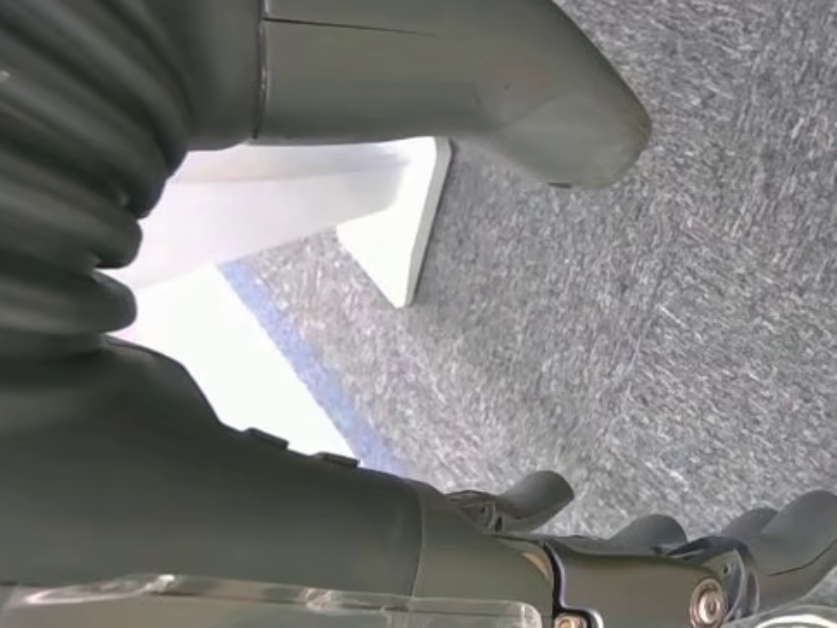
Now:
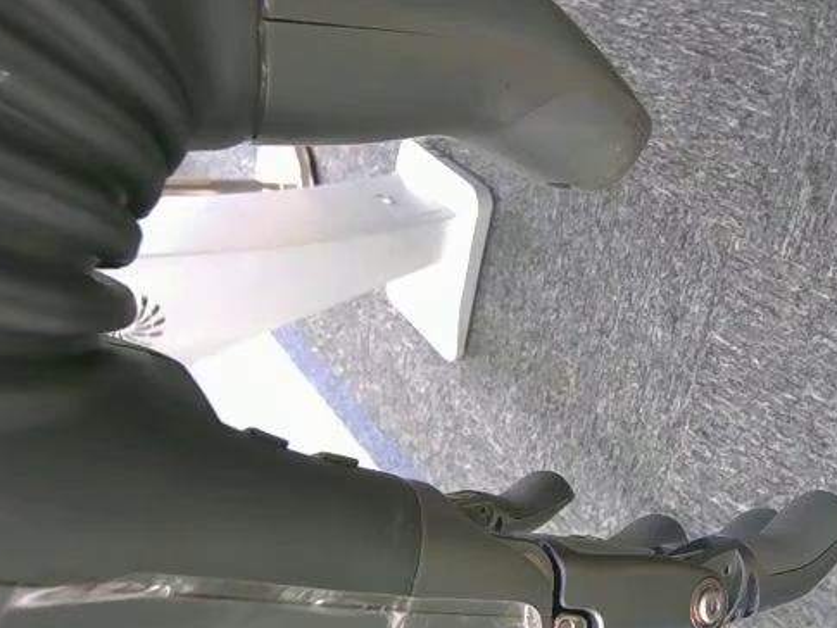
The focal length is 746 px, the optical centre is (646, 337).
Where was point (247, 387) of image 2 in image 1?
[186, 314]
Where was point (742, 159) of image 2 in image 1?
[702, 139]
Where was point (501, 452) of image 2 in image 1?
[444, 401]
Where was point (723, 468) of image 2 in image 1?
[659, 435]
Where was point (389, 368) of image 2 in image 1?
[335, 307]
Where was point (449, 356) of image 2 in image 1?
[397, 301]
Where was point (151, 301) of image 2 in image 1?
hidden
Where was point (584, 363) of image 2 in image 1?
[532, 321]
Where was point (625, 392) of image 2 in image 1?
[570, 354]
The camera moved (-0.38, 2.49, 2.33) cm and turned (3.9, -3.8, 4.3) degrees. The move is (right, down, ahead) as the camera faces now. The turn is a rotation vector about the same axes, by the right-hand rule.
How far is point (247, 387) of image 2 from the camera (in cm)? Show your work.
Match in image 1: (186, 314)
Lens distortion: small
With the camera's turn undone = (186, 314) rotated by (-3.9, 3.8, -4.3) degrees = (252, 396)
Parallax in y = 396 - 387 = 9 px, too small to triangulate
Depth by eye ≈ 187.8 cm
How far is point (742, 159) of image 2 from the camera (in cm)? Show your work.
Match in image 1: (702, 139)
Lens distortion: small
With the camera's turn undone = (702, 139) rotated by (-3.9, 3.8, -4.3) degrees = (738, 186)
Parallax in y = 186 - 159 = 27 px
Pixels from centre = 186 - 337 = -151 px
Depth = (focal length × move down - pixels from centre × move ahead) / parallax = (746 × 2.49 - (-151) × 2.33) / 27 = (1857.54 - (-351.83)) / 27 = 2209.37 / 27 = 81.8 cm
